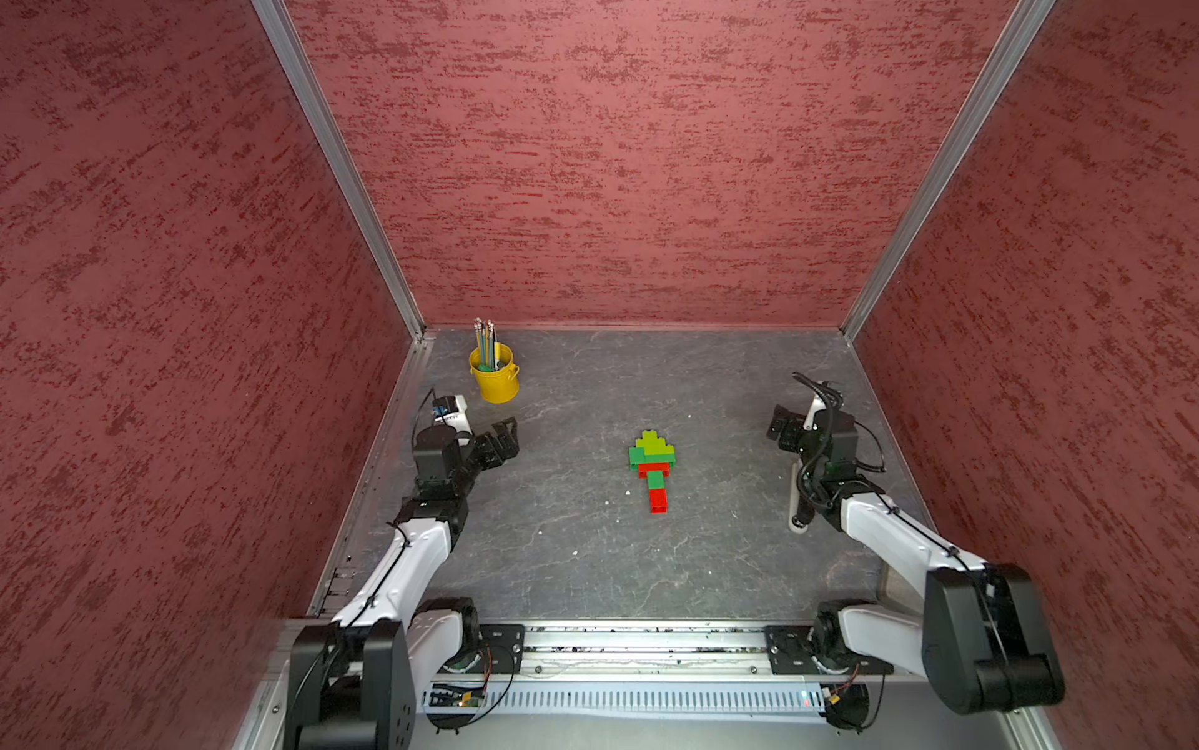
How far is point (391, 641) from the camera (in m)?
0.411
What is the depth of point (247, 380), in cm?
69.2
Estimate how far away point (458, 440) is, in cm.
68.9
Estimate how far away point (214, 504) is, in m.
0.634
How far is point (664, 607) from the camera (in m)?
0.806
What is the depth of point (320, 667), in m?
0.404
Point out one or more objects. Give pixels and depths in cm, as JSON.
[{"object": "yellow pencil cup", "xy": [499, 379], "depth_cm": 101.4}, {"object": "pencils in cup", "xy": [486, 344], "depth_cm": 100.3}]
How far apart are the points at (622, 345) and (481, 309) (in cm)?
39.1
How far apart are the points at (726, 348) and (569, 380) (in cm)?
42.4
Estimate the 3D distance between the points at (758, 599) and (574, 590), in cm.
33.2
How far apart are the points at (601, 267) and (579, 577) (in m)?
0.688
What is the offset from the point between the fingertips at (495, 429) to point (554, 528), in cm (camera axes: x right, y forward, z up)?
11.1, 1.9, -19.8
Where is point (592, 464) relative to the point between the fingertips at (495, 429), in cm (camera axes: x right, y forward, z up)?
18.3, 10.8, -9.1
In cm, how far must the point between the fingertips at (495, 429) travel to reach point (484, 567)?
25.7
